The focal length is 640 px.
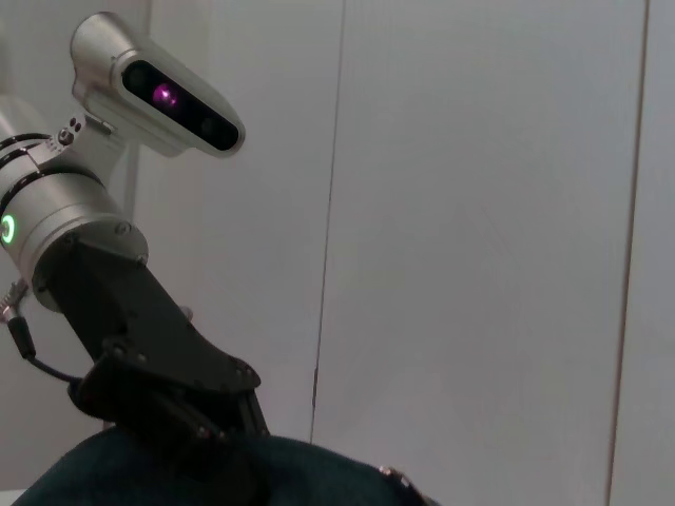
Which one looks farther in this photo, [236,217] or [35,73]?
[35,73]

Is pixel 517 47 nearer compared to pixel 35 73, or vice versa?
pixel 517 47

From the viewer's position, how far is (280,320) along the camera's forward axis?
77.8 cm

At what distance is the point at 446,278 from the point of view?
0.556 meters

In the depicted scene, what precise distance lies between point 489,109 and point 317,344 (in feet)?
1.051

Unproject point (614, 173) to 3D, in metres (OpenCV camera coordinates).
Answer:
(0.185, -0.056, 0.442)

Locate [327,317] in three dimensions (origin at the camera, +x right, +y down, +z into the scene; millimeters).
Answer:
(-19, 69, 700)

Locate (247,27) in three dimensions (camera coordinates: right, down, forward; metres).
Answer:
(-0.134, -0.314, 0.886)

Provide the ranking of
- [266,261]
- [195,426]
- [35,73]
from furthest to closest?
1. [35,73]
2. [266,261]
3. [195,426]

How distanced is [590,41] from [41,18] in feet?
3.680

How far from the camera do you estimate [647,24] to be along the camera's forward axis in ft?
1.429

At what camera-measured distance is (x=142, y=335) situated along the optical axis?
264 millimetres

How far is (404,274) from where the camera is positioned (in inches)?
23.63

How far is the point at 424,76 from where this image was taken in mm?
602

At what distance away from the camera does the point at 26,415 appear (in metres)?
1.285

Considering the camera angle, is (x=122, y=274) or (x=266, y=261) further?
(x=266, y=261)

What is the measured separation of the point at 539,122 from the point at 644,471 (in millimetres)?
257

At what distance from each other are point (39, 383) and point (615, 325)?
46.66 inches

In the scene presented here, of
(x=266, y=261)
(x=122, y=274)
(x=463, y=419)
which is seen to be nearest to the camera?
(x=122, y=274)

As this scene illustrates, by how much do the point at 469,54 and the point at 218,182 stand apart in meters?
0.468

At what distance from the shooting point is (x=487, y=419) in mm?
514

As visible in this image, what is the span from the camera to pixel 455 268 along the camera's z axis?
55.0 centimetres

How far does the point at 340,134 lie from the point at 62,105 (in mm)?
797
